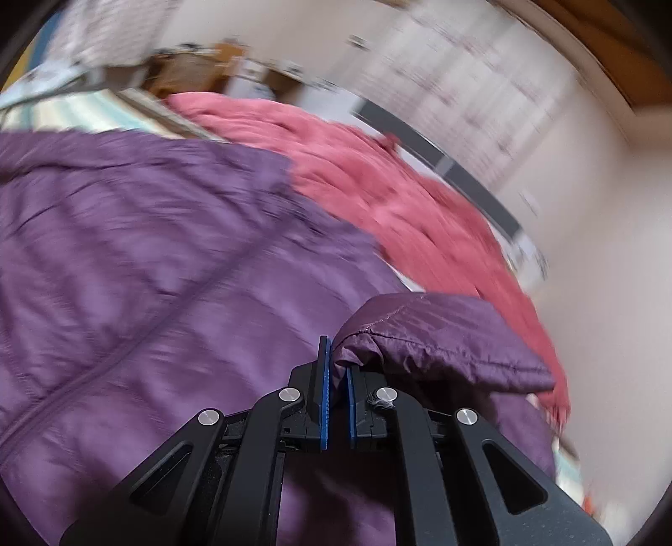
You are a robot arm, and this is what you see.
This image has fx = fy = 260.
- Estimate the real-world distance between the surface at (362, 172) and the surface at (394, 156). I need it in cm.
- Approx. 129.3 cm
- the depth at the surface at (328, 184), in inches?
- Approx. 21.5 in
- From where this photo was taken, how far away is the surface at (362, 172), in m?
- Approx. 0.707 m
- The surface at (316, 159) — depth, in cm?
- Approx. 57.0 cm
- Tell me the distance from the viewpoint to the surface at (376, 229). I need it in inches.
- Approx. 20.2 in
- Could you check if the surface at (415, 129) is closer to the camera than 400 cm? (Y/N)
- Y
